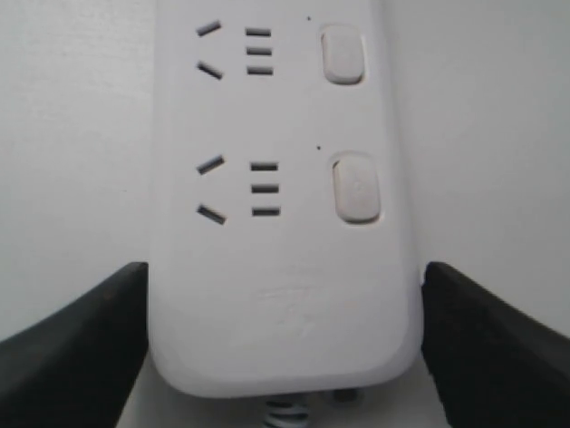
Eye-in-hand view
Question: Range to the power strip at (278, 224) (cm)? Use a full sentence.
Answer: From the viewpoint of this photo, the power strip at (278, 224) is 11.8 centimetres away.

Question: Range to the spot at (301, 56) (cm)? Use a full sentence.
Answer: From the viewpoint of this photo, the spot at (301, 56) is 13.3 centimetres away.

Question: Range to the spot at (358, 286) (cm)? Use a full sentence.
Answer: From the viewpoint of this photo, the spot at (358, 286) is 11.7 centimetres away.

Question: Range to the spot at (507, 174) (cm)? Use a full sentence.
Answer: From the viewpoint of this photo, the spot at (507, 174) is 16.4 centimetres away.

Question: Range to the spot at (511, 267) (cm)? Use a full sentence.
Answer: From the viewpoint of this photo, the spot at (511, 267) is 15.6 centimetres away.

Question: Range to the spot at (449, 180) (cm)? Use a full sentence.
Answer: From the viewpoint of this photo, the spot at (449, 180) is 16.0 centimetres away.

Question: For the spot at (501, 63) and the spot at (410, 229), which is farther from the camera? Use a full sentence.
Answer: Of the spot at (501, 63) and the spot at (410, 229), the one with the larger depth is the spot at (501, 63).

